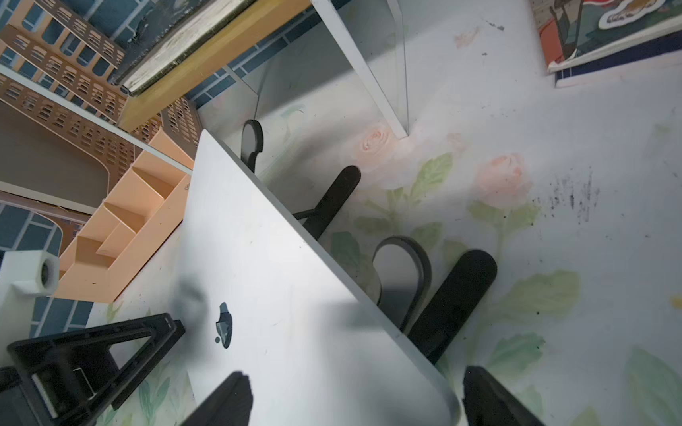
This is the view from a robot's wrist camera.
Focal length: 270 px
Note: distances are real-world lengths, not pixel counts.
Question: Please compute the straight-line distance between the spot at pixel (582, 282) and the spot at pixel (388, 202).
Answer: approximately 16.8cm

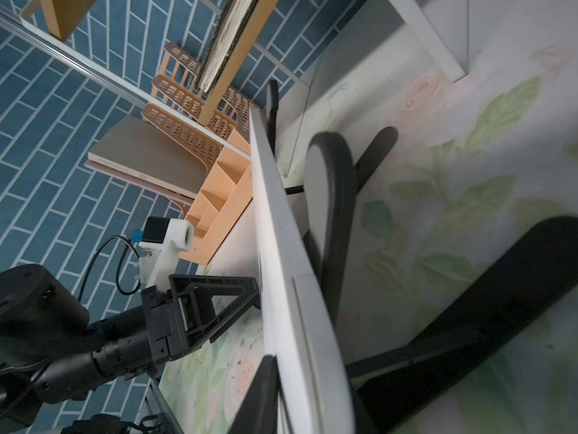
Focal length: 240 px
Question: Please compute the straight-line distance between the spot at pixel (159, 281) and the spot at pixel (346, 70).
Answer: approximately 39.9cm

